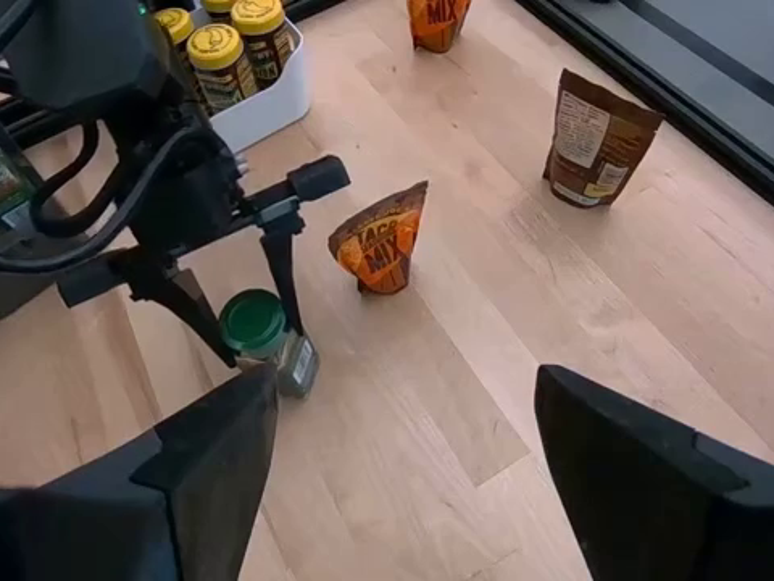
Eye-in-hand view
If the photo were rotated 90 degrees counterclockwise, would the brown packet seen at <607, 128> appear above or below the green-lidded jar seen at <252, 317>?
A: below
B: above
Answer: B
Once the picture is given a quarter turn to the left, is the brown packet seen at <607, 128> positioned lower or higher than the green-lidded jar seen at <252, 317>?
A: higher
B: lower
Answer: A
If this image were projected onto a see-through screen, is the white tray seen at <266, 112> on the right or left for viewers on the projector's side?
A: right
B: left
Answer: B
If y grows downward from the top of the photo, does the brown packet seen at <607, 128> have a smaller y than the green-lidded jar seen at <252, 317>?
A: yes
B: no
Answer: A
